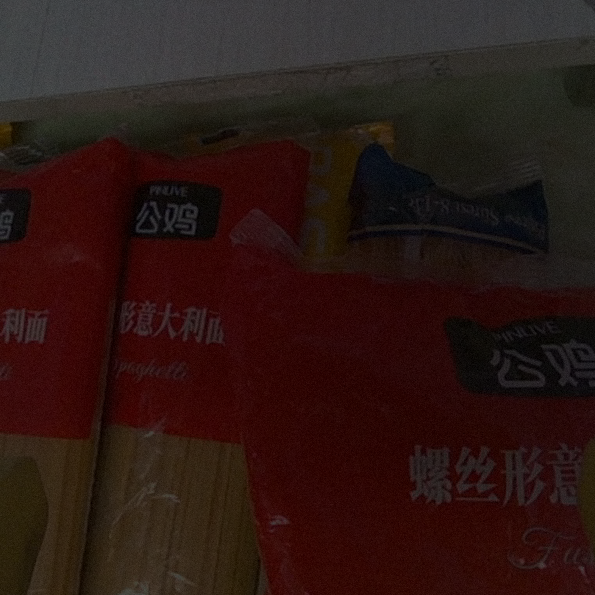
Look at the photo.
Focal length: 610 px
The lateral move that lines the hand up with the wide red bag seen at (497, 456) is 4.6 centimetres to the right.
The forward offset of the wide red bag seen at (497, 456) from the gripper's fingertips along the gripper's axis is 4.0 centimetres.
